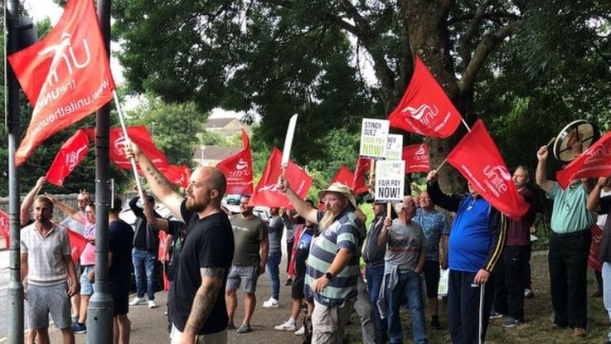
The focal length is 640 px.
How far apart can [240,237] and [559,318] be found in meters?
4.18

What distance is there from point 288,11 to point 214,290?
8096mm

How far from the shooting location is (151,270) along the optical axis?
10.6 meters

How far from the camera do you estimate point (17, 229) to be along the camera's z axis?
6.21m

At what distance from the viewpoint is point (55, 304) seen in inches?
242

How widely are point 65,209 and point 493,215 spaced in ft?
15.9

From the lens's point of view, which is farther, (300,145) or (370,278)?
(300,145)

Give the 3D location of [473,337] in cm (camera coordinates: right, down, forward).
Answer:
(163, 161, 630)

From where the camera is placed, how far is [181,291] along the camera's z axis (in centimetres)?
387

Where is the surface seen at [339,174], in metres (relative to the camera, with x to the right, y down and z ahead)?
(0.56, 0.04, 10.75)

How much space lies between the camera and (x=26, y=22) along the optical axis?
6335 mm

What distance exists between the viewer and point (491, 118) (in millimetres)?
16010

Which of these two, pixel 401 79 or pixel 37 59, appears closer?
pixel 37 59

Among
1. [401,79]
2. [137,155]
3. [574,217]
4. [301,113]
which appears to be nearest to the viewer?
[137,155]

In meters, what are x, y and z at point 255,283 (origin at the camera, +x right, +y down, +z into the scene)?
(-0.68, 1.51, 8.63)

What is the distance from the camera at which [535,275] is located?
43.7 ft

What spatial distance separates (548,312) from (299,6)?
18.4 ft

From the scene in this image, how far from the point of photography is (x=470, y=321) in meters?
6.29

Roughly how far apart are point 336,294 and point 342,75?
952cm

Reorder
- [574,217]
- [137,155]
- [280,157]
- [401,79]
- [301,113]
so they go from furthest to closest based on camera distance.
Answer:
1. [301,113]
2. [401,79]
3. [280,157]
4. [574,217]
5. [137,155]

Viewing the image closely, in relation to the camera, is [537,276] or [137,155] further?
[537,276]

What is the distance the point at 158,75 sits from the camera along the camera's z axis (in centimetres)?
1220

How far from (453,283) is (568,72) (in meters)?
6.66
